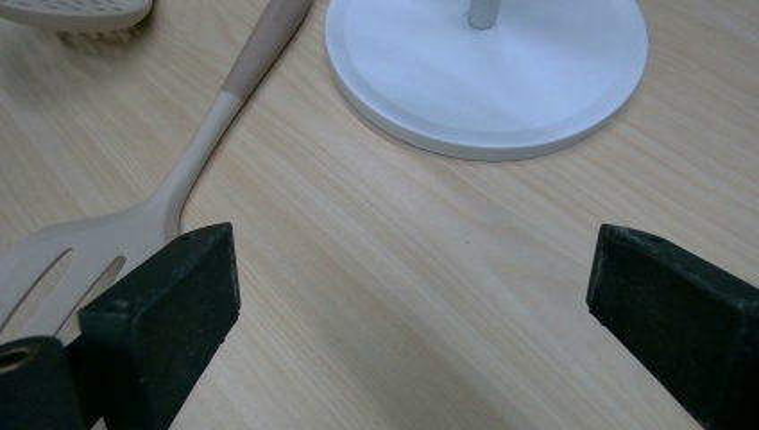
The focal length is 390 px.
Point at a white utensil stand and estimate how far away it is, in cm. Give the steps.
Pixel: (489, 79)
Opposite edges: (337, 80), (639, 80)
Size in pixels = 639 - 337 = 302 px
Real size: about 18.2 cm
Depth = focal length * real size / size in pixels = 390 * 18.2 / 302 = 23.5 cm
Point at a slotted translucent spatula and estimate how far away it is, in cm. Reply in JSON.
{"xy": [124, 235], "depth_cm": 20.1}
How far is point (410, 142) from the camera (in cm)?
22.8
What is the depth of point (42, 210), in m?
0.222
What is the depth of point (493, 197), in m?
0.215
